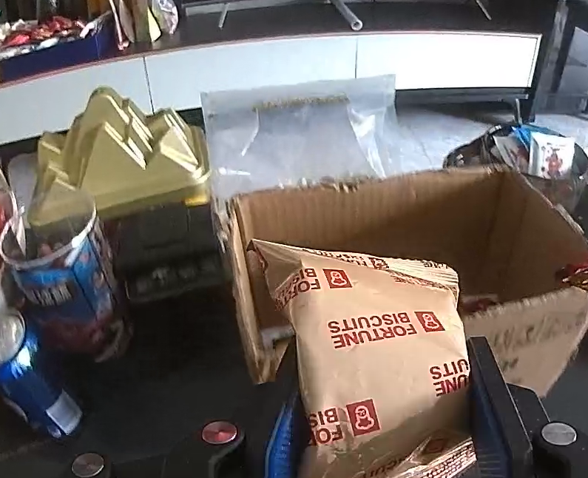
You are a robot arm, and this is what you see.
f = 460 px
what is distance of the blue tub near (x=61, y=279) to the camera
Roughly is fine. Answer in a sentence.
From the viewpoint of this photo, the blue tub near (x=61, y=279) is 33 cm away.
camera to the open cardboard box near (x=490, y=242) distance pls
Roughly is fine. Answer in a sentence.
Seen from the camera, the open cardboard box near (x=490, y=242) lies at a depth of 40 cm.
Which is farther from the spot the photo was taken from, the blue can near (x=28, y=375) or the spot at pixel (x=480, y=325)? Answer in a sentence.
Checking the blue can near (x=28, y=375) against the spot at pixel (x=480, y=325), the farther from the camera turns out to be the blue can near (x=28, y=375).
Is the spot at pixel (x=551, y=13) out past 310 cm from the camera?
nope
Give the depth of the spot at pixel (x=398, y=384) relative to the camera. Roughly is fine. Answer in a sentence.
The spot at pixel (x=398, y=384) lies at roughly 9 cm from the camera.
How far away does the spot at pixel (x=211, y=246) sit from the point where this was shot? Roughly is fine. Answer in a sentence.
From where the picture was taken, the spot at pixel (x=211, y=246) is about 40 cm away.
